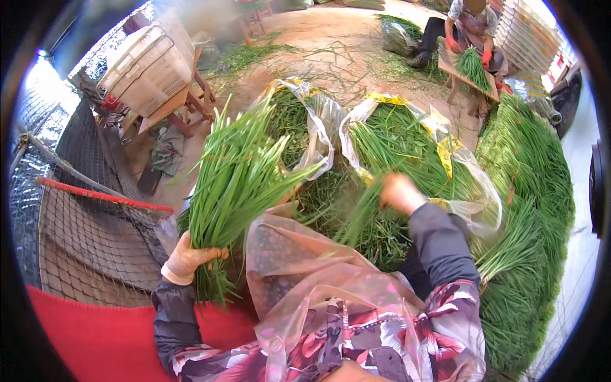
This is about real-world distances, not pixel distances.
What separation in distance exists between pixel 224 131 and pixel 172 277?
9.88 inches

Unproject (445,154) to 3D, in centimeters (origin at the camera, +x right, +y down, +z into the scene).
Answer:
(46.7, -12.2, 53.7)

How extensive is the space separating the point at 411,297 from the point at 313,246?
0.982ft

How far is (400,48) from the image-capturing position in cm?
115.5

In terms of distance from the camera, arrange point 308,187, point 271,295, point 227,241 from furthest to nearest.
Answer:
point 308,187
point 271,295
point 227,241

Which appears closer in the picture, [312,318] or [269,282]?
[312,318]

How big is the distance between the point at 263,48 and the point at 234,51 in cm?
30.3

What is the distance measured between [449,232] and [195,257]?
0.449 metres

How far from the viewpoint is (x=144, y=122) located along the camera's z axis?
2.663ft

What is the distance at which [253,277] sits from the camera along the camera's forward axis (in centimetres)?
45.7

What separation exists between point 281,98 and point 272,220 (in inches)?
24.66

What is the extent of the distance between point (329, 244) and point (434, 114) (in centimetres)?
60.5

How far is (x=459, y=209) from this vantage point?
45.5 cm

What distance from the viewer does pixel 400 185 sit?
38.7cm

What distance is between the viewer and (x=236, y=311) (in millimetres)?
581

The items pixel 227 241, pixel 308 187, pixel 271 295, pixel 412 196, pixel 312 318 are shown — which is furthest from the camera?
pixel 308 187

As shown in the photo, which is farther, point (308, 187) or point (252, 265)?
point (308, 187)

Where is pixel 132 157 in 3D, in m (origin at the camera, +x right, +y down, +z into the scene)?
(-1.431, -0.264, 1.098)

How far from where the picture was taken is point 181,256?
24.7 centimetres

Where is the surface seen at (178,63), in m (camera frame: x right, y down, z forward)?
(-0.638, -0.625, 0.655)

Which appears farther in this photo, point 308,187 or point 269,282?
point 308,187

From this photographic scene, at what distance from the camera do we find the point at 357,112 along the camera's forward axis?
666 mm

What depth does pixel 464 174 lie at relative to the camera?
53.4 cm
